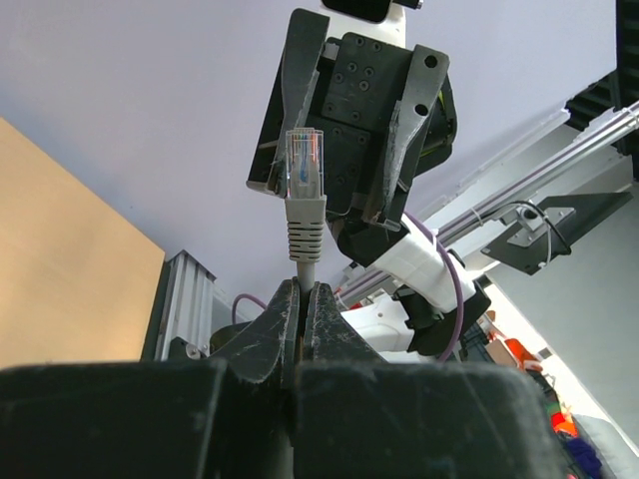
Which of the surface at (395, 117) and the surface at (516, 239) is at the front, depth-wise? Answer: Of the surface at (516, 239) and the surface at (395, 117), the one nearer the lens is the surface at (395, 117).
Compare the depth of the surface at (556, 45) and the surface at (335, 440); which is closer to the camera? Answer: For the surface at (556, 45) versus the surface at (335, 440), closer to the camera is the surface at (335, 440).
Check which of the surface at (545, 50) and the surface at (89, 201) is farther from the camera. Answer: When the surface at (545, 50) and the surface at (89, 201) are compared by camera distance, the farther is the surface at (545, 50).
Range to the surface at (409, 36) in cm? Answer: The distance between the lens and the surface at (409, 36) is 64 cm.
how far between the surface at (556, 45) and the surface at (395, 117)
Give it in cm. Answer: The direct distance between the surface at (556, 45) and the surface at (395, 117) works out to 74 cm.
